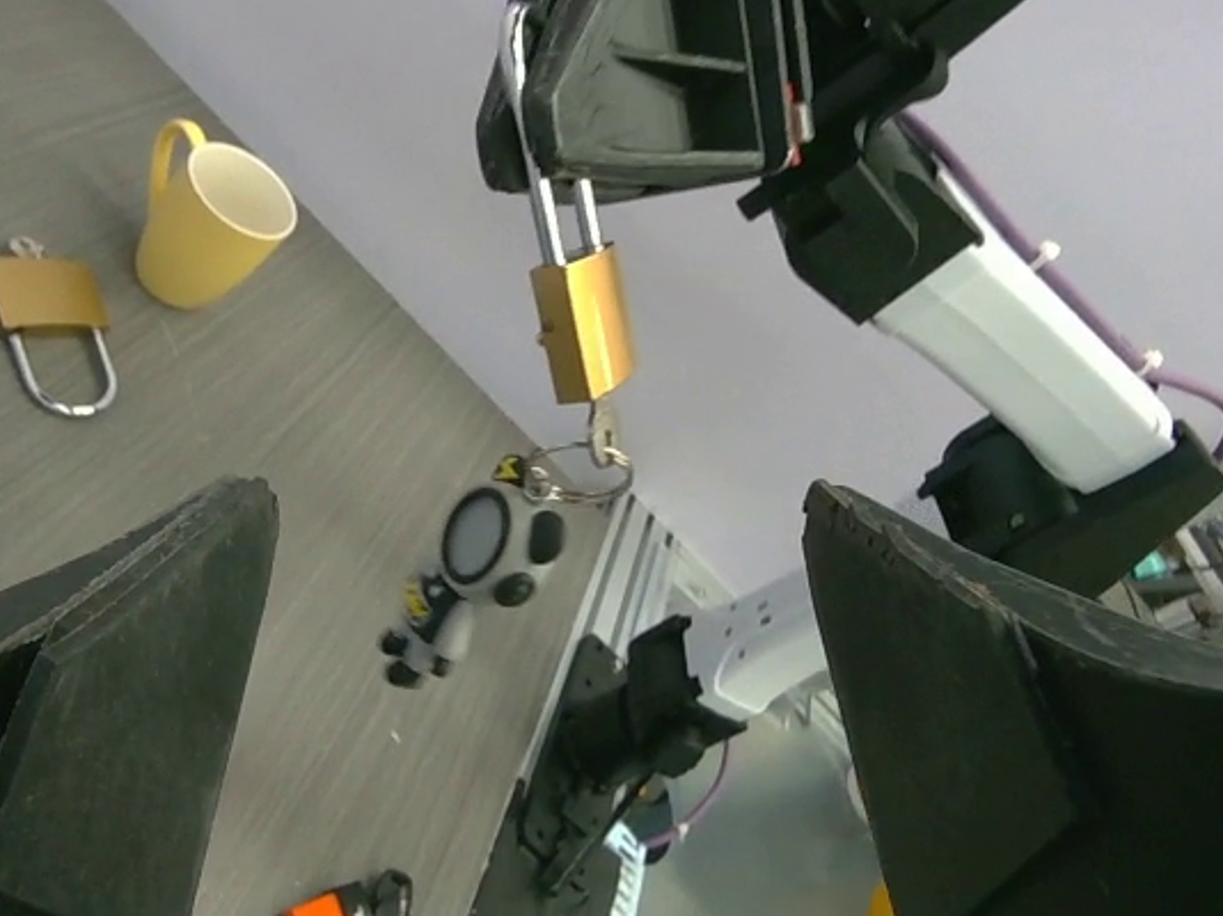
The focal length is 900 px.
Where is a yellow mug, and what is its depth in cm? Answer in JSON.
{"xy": [221, 211], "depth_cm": 63.9}
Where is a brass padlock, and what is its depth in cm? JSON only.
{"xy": [37, 296], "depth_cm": 55.2}
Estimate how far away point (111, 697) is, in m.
0.092
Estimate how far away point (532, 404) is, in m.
0.887
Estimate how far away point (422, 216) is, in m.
0.856
